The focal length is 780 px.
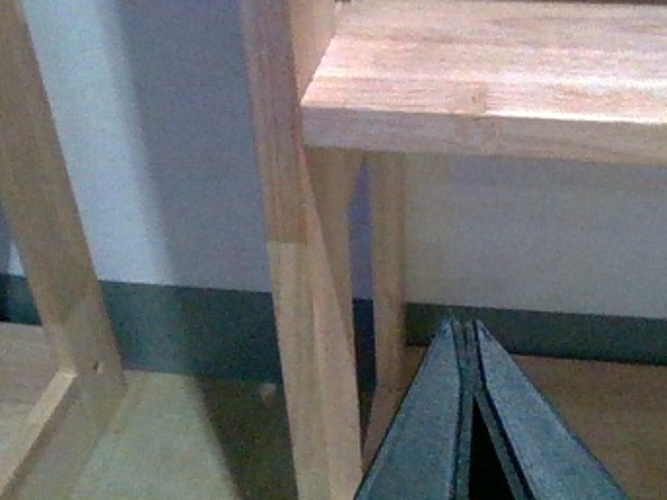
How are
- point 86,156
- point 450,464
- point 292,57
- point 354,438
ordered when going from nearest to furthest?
point 450,464
point 292,57
point 354,438
point 86,156

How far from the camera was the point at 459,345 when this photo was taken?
9.2cm

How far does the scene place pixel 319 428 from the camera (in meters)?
0.35

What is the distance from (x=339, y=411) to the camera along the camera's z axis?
361 mm

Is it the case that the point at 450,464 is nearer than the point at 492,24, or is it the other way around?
the point at 450,464

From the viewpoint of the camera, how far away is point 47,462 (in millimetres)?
681

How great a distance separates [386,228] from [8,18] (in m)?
0.31

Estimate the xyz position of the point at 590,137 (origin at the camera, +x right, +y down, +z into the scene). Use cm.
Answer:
(8.4, -3.7, 24.5)

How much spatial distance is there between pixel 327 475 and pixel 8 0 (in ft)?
1.30

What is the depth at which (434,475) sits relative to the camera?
0.240 ft

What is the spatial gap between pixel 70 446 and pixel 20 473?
0.06m

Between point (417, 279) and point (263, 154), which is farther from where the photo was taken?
point (417, 279)

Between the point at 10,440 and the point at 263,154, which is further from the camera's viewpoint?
the point at 10,440

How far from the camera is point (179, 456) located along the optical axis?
0.71m

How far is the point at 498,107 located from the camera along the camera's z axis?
0.25 metres

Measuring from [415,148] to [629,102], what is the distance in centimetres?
7.4

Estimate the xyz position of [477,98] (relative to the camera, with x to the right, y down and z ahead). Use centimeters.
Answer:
(4.9, -5.1, 25.6)

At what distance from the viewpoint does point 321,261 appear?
0.31 m

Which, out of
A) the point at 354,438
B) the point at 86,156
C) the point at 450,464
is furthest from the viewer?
the point at 86,156

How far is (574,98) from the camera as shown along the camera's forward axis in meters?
0.25

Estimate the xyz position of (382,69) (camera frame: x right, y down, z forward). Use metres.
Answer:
(0.018, -0.066, 0.277)

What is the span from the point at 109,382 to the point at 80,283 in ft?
0.37

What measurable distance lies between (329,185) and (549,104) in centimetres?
9.5
